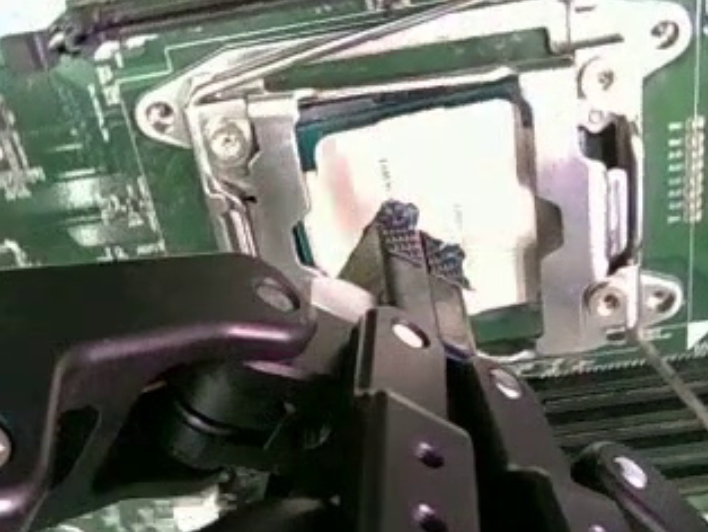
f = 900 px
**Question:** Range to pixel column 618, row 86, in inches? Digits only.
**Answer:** 6.5

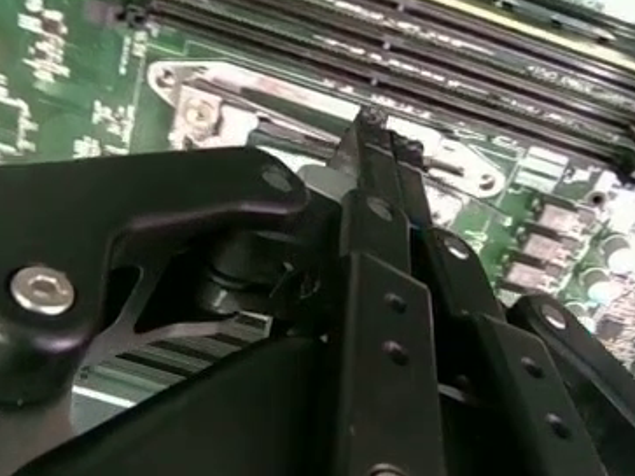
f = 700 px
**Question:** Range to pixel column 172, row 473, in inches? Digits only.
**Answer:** 2.5

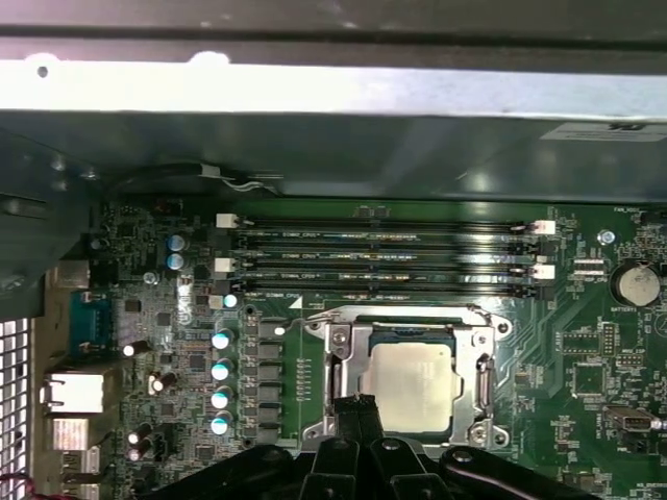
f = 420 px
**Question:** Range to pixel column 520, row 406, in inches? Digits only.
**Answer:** 8.1

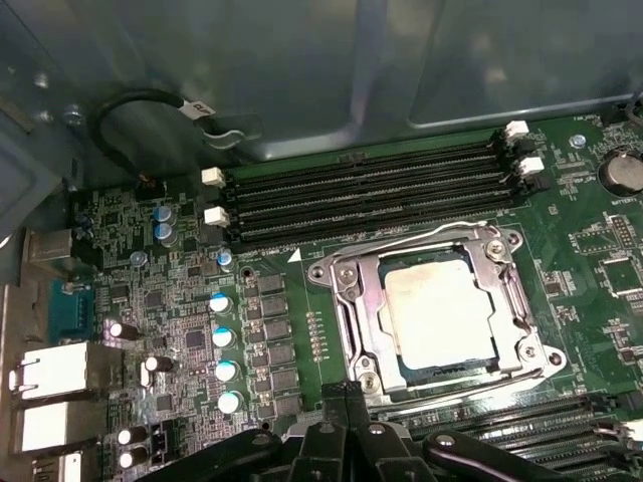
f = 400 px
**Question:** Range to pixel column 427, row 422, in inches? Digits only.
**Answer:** 6.4

